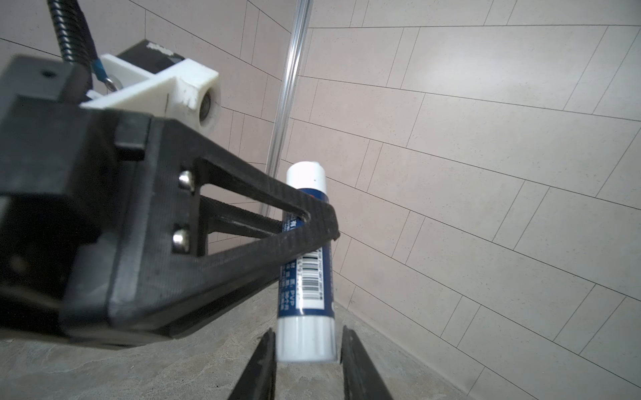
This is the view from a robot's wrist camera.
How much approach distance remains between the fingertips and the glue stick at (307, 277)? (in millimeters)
Roughly 11 mm

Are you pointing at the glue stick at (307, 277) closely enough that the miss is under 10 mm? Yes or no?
No

